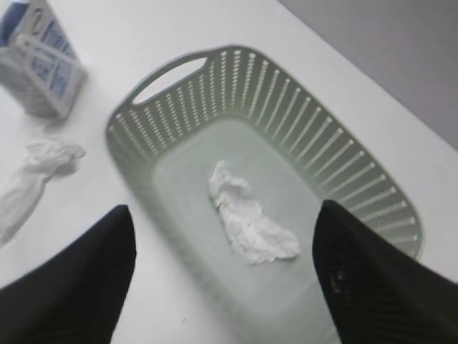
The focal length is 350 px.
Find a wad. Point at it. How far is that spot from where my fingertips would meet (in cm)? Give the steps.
Where the fingertips would meet: at (227, 232), depth ~ 12.1 cm
Wad: at (247, 218), depth ~ 29.4 cm
Ahead = object depth - fingertip depth = 29.4 - 12.1 = 17.3 cm
Right of the fingertips ~ 1.5 cm
Down from the fingertips ~ 2.5 cm
Straight-line distance = sqrt(ahead**2 + right**2 + down**2) = sqrt(17.3**2 + 1.5**2 + 2.5**2) = 17.5 cm
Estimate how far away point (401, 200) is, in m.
0.239
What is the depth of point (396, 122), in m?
0.354
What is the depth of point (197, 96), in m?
0.292
